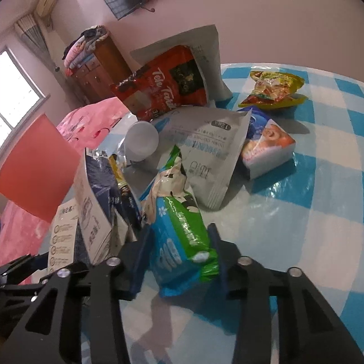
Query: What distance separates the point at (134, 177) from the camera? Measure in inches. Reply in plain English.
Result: The camera is separated from the point at (134, 177) by 8.7 inches.
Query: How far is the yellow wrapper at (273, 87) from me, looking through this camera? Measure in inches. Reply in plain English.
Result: In this image, the depth of the yellow wrapper at (273, 87) is roughly 7.2 inches.
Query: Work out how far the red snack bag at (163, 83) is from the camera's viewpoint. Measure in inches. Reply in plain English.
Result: The distance from the camera to the red snack bag at (163, 83) comes out to 7.1 inches.
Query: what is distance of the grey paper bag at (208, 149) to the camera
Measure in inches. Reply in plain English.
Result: Looking through the camera, the grey paper bag at (208, 149) is about 6.7 inches away.
